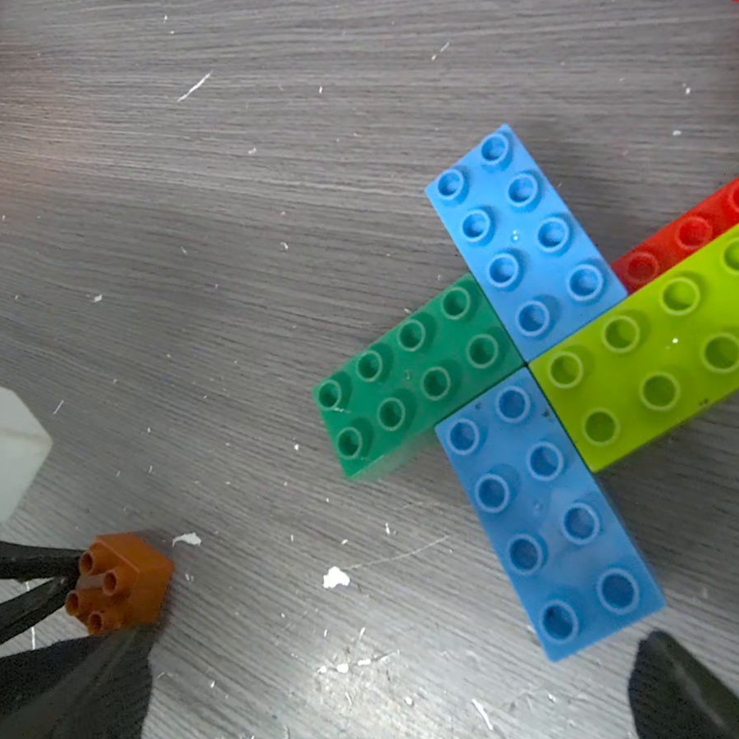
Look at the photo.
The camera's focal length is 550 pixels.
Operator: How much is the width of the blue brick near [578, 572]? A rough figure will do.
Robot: The width across the blue brick near [578, 572] works out to 3 cm.
